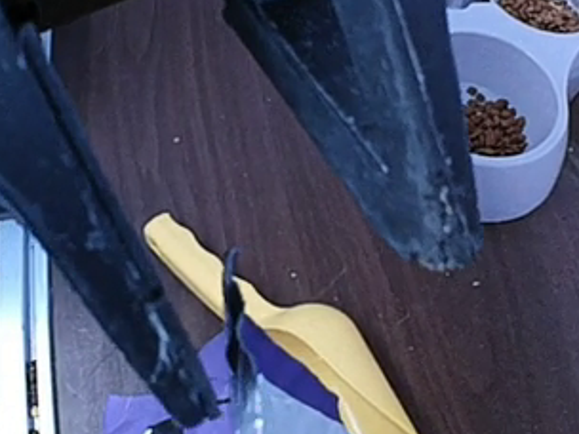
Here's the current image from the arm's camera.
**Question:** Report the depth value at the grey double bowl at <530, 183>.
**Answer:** about 441 millimeters

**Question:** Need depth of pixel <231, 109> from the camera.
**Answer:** about 506 millimeters

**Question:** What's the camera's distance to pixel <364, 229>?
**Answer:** about 454 millimeters

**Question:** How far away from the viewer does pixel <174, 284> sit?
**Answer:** about 431 millimeters

